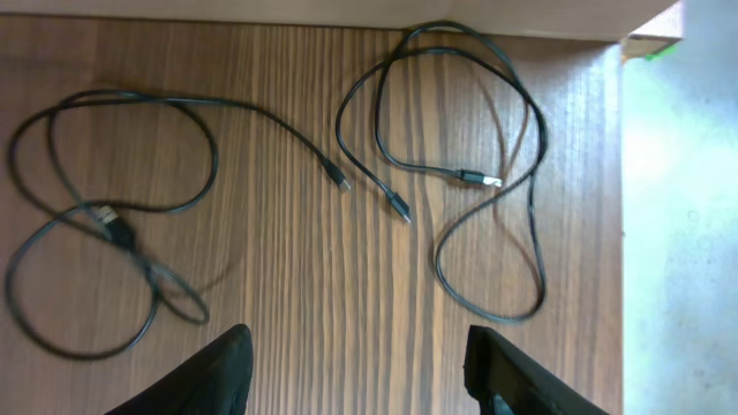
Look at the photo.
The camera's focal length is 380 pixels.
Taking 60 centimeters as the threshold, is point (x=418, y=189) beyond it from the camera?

No.

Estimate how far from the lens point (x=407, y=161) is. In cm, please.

28.4 centimeters.

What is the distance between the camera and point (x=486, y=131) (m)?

0.288 meters.

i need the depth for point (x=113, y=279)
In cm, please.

27.2 centimeters.

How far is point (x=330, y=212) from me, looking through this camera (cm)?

28.0 centimeters.

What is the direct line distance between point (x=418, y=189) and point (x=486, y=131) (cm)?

7.0 centimeters.

